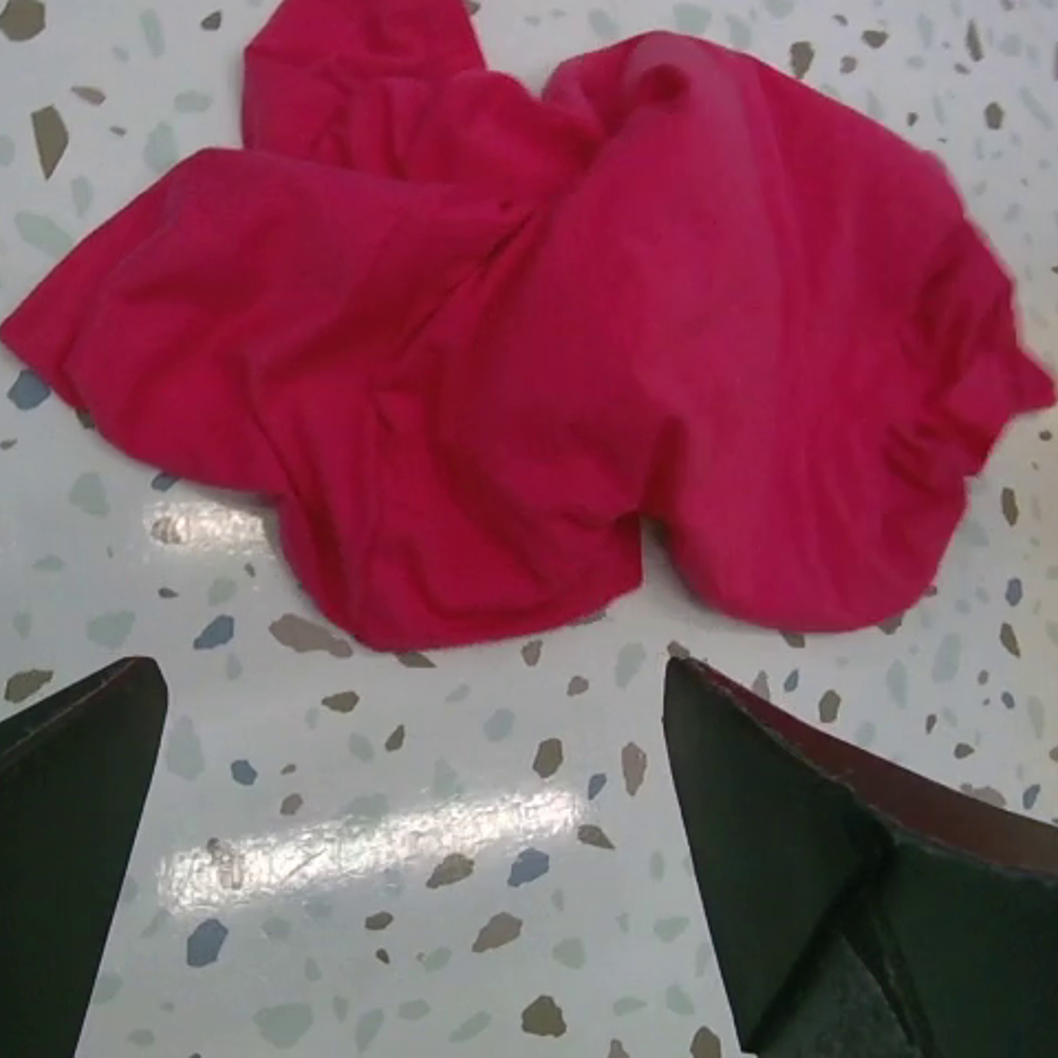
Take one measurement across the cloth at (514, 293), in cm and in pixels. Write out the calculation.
Real size ~ 35.9 cm
Edge pixels: (245, 76), (904, 607)
Size in the image = sqrt((904 - 245)**2 + (607 - 76)**2) = 846 px
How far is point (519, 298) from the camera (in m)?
0.29
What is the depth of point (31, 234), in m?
0.29
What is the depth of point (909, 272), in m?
0.40
